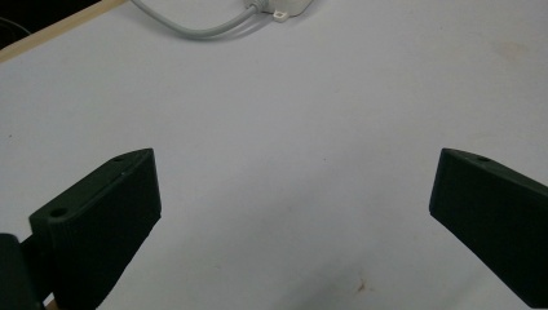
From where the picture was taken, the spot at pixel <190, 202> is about 18.4 centimeters away.
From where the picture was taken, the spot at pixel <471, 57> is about 20.9 centimeters away.
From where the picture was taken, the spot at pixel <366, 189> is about 16.8 centimeters away.
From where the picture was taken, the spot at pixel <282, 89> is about 22.4 centimeters away.
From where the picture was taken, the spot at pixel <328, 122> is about 19.9 centimeters away.
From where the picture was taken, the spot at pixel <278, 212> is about 17.0 centimeters away.
